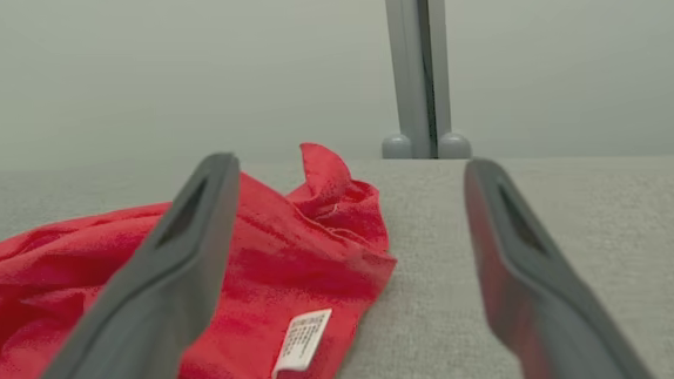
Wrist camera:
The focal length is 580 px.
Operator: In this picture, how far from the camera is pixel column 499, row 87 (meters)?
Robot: 0.651 meters.
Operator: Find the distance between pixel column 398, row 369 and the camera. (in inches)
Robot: 9.7 inches.
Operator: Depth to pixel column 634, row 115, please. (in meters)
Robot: 0.627 meters.
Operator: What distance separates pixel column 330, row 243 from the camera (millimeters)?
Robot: 265 millimeters.
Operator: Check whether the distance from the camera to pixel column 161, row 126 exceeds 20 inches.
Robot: Yes.
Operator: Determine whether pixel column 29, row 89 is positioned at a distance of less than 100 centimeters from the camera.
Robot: Yes.
